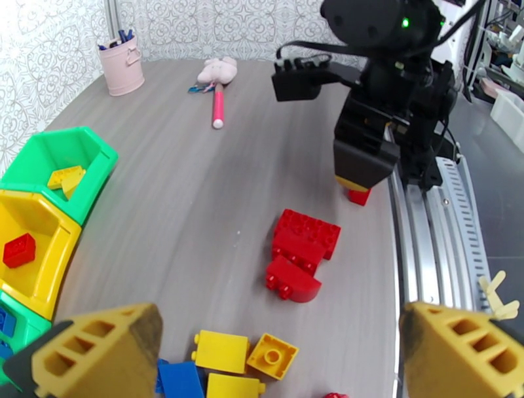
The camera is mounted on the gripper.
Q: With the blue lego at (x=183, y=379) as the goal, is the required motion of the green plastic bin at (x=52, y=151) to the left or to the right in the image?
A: right
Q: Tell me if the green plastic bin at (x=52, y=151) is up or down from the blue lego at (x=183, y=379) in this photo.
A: up
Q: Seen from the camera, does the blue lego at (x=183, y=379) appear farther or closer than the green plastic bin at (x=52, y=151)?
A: closer
